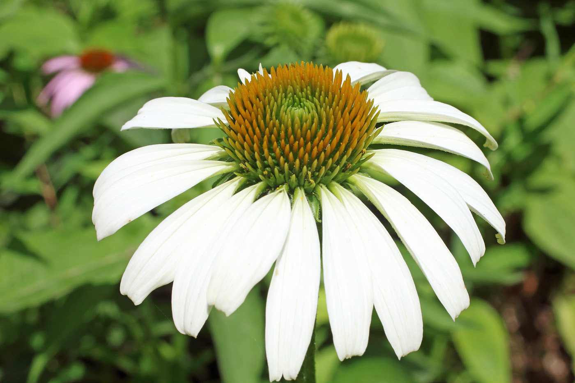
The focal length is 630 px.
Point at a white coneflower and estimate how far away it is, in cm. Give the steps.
Location: (288, 200)
Opposite edges: (95, 212), (489, 200)
Size in pixels = sqrt((489 - 95)^2 + (212 - 200)^2) = 394 px
True size: about 9.5 cm
Depth = focal length * true size / size in pixels = 630 * 9.5 / 394 = 15.2 cm
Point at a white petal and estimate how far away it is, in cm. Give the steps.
Location: (389, 279)
Opposite edges: (340, 186), (414, 349)
Size in pixels = sqrt((414 - 340)^2 + (349 - 186)^2) = 179 px
True size: about 4.0 cm
Depth = focal length * true size / size in pixels = 630 * 4.0 / 179 = 14.1 cm
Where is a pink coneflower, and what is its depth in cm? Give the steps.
Location: (76, 76)
Opposite edges: (37, 100), (113, 54)
Size in pixels = sqrt((113 - 37)^2 + (100 - 54)^2) = 89 px
True size: about 5.1 cm
Depth = focal length * true size / size in pixels = 630 * 5.1 / 89 = 36.1 cm
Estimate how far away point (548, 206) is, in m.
0.30
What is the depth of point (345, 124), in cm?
16.9
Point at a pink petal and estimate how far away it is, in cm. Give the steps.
Location: (71, 91)
Opposite edges: (51, 110), (92, 73)
Size in pixels = sqrt((92 - 51)^2 + (110 - 73)^2) = 55 px
True size: about 3.0 cm
Depth = focal length * true size / size in pixels = 630 * 3.0 / 55 = 34.4 cm
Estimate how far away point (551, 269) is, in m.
0.36
